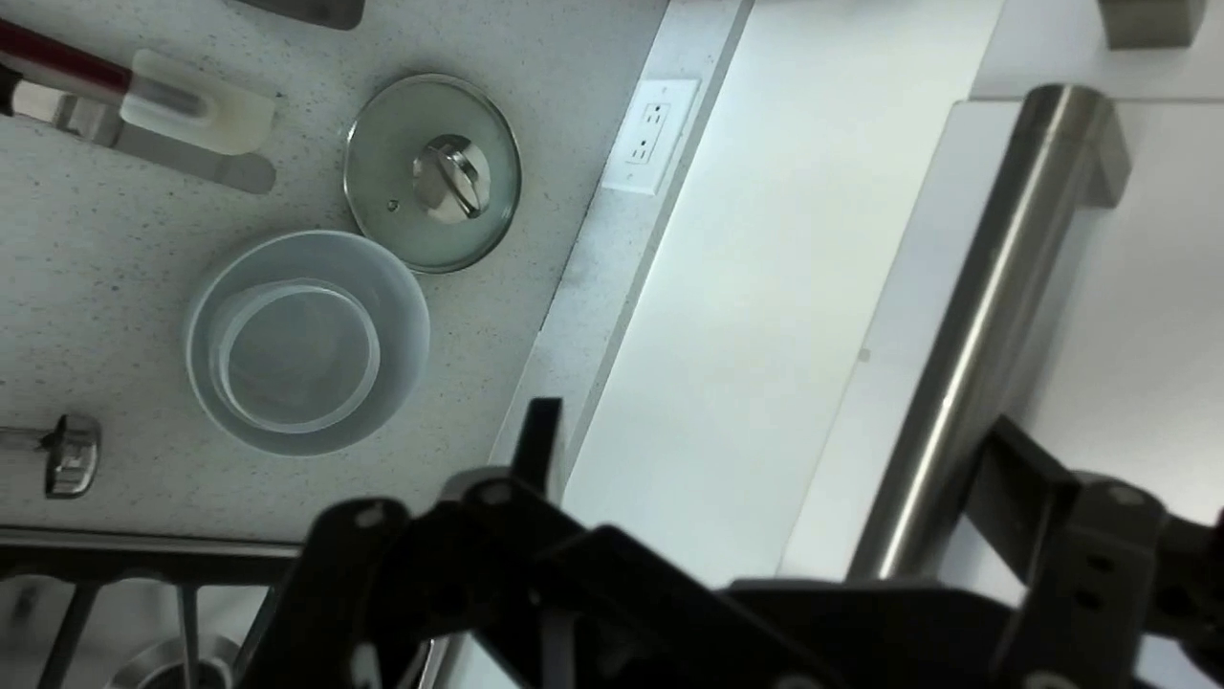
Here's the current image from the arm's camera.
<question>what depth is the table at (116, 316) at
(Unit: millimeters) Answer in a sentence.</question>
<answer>The range from the camera to the table at (116, 316) is 496 millimeters.</answer>
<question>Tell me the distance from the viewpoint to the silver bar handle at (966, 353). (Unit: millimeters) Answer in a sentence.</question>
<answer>The depth of the silver bar handle at (966, 353) is 139 millimeters.</answer>
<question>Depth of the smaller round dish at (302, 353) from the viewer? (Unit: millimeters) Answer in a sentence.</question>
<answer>The distance from the camera to the smaller round dish at (302, 353) is 551 millimeters.</answer>
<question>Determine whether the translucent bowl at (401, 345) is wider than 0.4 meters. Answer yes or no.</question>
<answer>No</answer>
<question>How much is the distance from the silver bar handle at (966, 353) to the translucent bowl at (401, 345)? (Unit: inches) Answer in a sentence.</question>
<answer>The silver bar handle at (966, 353) and the translucent bowl at (401, 345) sit about 20.4 inches from each other.</answer>
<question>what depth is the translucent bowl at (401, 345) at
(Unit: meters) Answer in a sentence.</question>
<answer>The translucent bowl at (401, 345) lies at roughly 0.592 meters from the camera.</answer>
